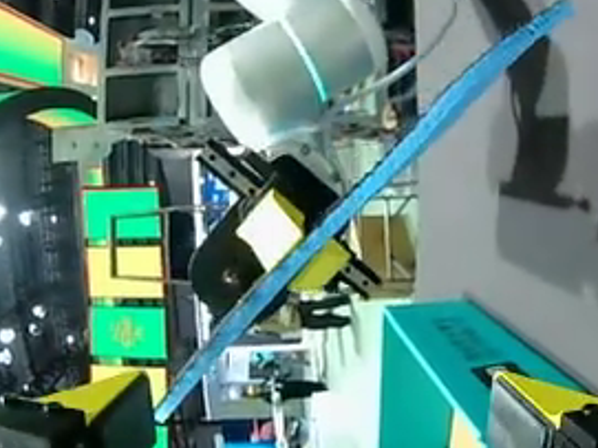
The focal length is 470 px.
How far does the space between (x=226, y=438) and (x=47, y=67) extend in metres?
5.225

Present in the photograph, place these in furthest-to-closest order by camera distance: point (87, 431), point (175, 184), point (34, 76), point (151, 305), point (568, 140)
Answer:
point (175, 184)
point (151, 305)
point (34, 76)
point (568, 140)
point (87, 431)

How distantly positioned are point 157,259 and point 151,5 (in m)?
1.401

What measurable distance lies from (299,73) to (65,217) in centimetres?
618.1

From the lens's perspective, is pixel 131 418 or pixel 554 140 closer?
pixel 131 418

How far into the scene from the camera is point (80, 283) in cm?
569.7

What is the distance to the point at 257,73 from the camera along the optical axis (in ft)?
1.156

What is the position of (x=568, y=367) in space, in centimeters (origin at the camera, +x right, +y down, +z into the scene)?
(28.3, 15.6, 42.2)

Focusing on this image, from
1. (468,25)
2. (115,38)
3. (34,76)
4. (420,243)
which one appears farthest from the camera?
(34,76)

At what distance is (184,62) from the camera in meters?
2.147

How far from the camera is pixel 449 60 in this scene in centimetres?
72.8

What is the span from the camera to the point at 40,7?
15.031 feet

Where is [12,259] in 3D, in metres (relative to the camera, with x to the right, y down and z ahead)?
(-3.490, 0.440, 4.893)

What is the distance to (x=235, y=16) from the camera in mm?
2242

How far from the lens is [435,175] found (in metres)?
0.819

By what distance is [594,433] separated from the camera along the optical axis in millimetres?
57

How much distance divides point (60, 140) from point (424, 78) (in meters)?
6.253

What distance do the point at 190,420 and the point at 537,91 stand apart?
6269 millimetres

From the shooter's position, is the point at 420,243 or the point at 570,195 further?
the point at 420,243

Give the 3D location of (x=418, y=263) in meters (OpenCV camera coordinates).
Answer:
(0.242, 0.082, 0.932)

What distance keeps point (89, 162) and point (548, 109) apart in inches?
249.81

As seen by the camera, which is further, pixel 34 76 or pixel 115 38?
pixel 34 76

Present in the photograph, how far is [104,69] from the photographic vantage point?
2.082 metres
